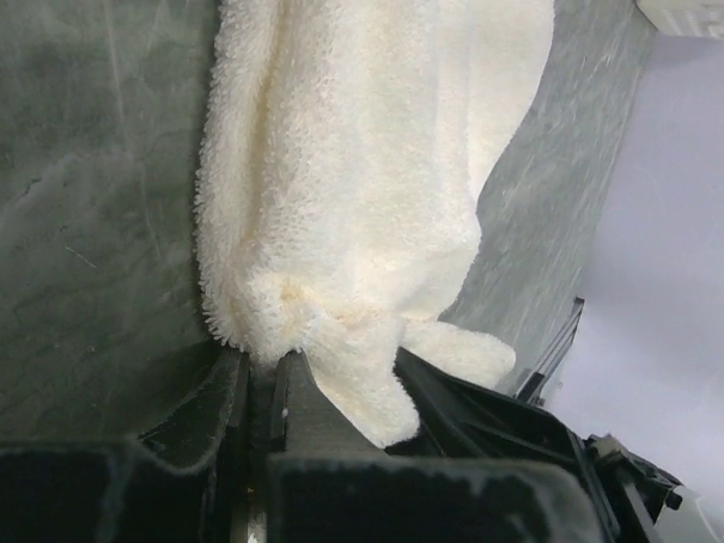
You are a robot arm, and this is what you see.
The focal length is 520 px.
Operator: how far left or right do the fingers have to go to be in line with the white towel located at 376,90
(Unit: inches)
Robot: 1.1 inches to the right
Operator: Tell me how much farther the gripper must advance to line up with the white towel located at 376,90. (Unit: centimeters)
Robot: 4.3 centimeters
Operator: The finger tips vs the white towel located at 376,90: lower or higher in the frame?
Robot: lower
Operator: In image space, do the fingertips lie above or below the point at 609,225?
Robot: below
